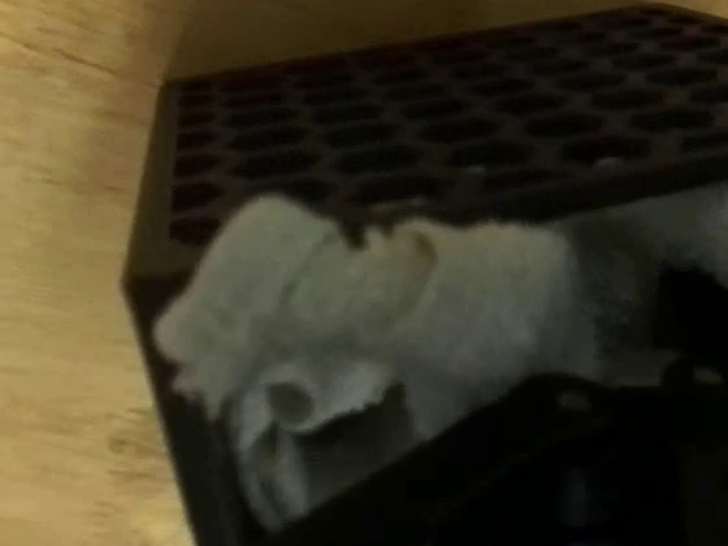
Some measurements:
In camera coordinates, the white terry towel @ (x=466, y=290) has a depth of 13 centimetres.
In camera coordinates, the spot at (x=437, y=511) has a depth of 10 centimetres.
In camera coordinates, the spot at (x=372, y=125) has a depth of 18 centimetres.
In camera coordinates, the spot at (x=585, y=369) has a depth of 14 centimetres.
